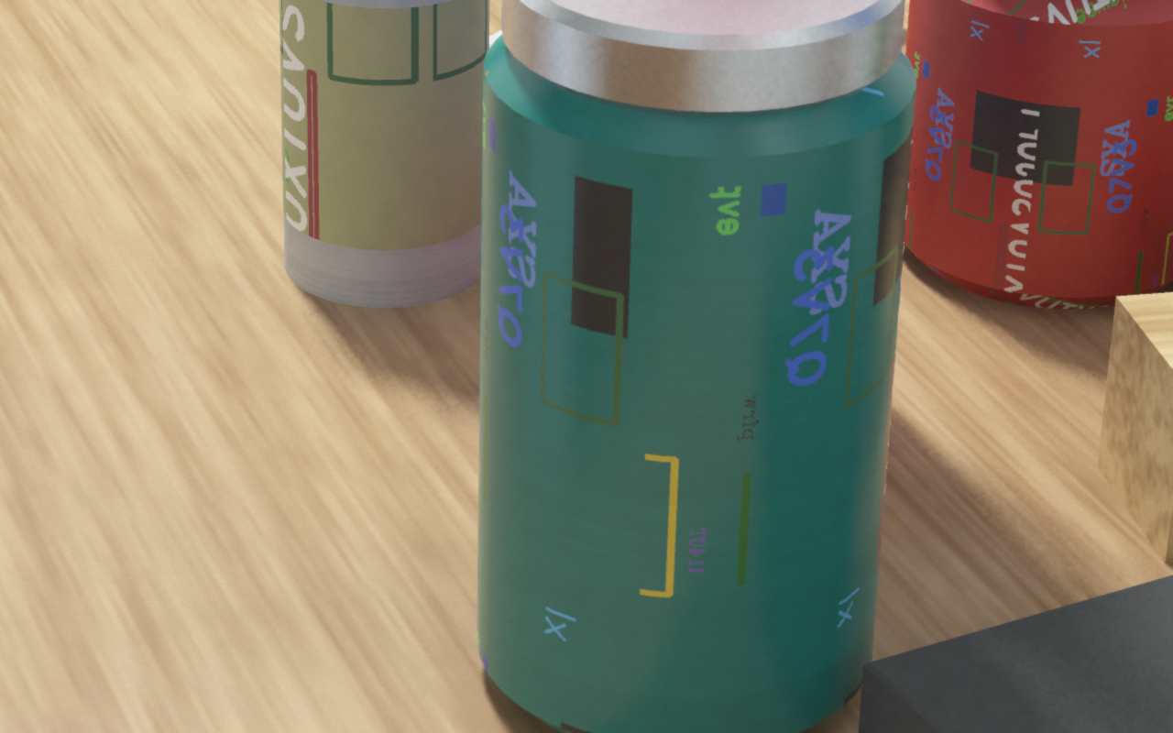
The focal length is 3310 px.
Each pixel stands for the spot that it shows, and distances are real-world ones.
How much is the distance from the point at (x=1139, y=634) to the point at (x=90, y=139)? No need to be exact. 35 cm
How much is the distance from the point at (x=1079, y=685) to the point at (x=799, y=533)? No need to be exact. 6 cm
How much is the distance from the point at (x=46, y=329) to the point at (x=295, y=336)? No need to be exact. 6 cm
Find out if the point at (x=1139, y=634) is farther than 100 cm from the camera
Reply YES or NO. NO
